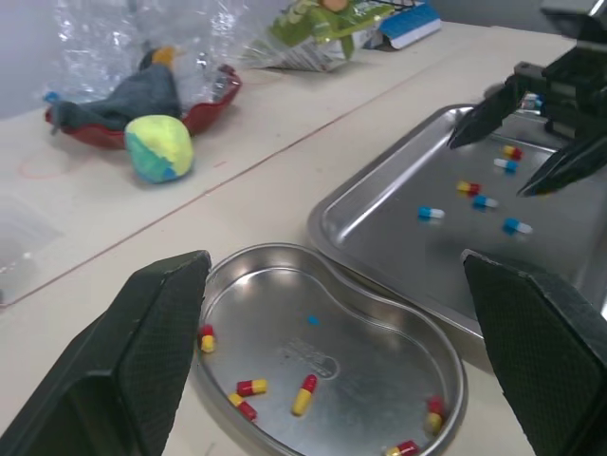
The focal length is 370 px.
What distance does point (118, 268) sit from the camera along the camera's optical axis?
0.300m

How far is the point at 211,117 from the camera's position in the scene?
45.1 centimetres

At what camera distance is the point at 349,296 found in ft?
0.845

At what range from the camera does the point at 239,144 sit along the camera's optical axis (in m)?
0.444

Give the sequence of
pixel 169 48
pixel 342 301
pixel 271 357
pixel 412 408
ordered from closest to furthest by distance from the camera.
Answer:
pixel 412 408 < pixel 271 357 < pixel 342 301 < pixel 169 48

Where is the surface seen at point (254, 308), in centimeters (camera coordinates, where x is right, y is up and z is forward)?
(-3.6, -5.4, 26.4)

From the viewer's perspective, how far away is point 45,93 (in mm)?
439

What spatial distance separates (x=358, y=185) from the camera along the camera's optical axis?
1.100 ft

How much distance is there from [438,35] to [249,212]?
618mm

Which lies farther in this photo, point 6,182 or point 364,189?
point 6,182

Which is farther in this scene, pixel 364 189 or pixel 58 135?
pixel 58 135

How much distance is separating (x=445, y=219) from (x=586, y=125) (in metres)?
0.118

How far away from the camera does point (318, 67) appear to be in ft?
1.949

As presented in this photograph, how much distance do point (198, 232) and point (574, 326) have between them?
0.984 feet

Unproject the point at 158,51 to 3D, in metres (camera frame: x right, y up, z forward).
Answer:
(-0.199, 0.243, 0.499)

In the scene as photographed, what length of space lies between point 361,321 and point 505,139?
0.301m

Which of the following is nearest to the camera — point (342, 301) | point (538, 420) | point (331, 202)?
point (538, 420)

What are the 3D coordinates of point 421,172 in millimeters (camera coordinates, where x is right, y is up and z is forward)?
(117, 60, 380)

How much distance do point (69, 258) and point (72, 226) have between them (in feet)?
0.153

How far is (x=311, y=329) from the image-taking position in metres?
0.248

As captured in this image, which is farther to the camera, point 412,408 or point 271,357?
point 271,357

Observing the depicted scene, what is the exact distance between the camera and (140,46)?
500 mm

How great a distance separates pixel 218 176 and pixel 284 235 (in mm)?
125
